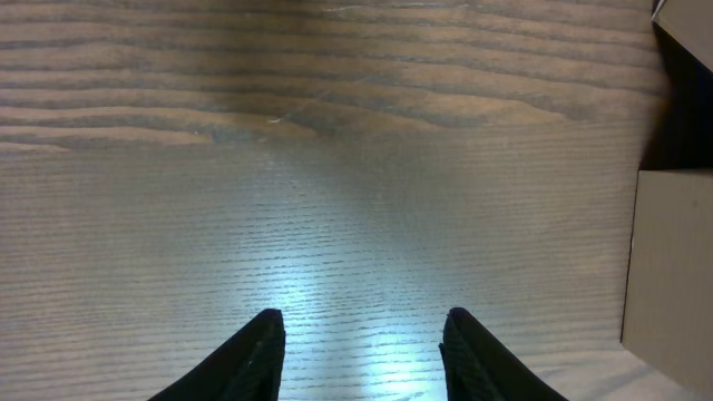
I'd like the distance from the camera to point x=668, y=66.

About 23.7 centimetres.

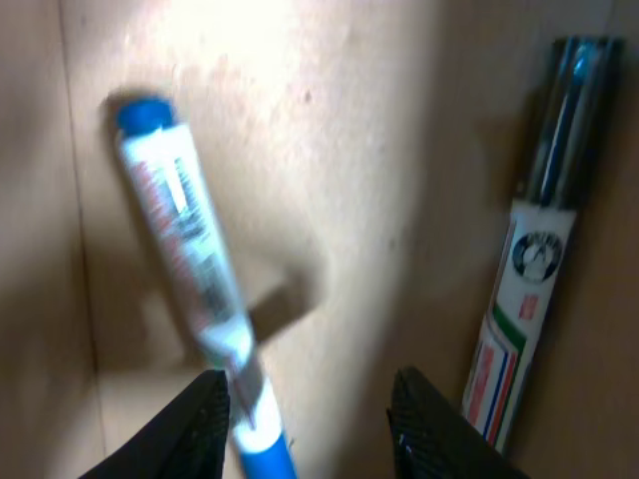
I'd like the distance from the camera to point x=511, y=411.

About 12.6 centimetres.

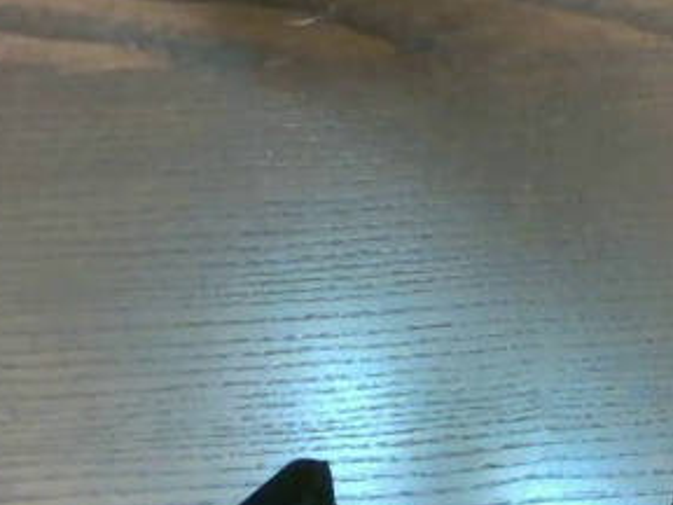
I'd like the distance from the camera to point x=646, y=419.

About 22.9 centimetres.

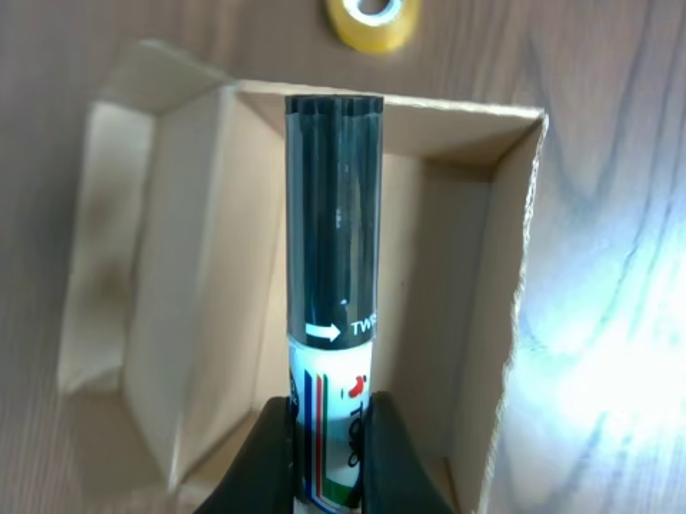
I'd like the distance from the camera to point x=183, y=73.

About 30.5 centimetres.

